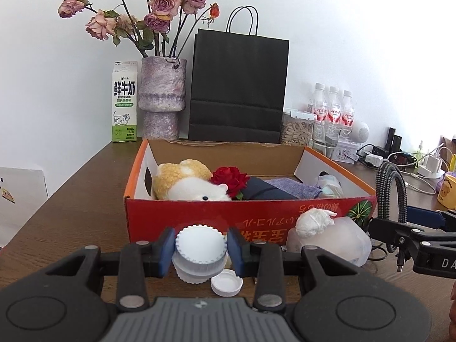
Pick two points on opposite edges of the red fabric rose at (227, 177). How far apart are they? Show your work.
Real size: about 4.7 cm
Edges: (217, 169), (242, 188)
Apparent size = sqrt((242 - 217)^2 + (188 - 169)^2) = 31 px
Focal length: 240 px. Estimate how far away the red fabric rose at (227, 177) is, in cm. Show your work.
Depth = focal length * real size / apparent size = 240 * 4.7 / 31 = 36.4 cm
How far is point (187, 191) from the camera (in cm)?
29.6
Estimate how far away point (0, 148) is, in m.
0.74
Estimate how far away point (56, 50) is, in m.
0.62
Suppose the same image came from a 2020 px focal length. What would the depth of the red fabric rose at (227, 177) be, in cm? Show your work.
Depth = focal length * real size / apparent size = 2020 * 4.7 / 31 = 306.3 cm
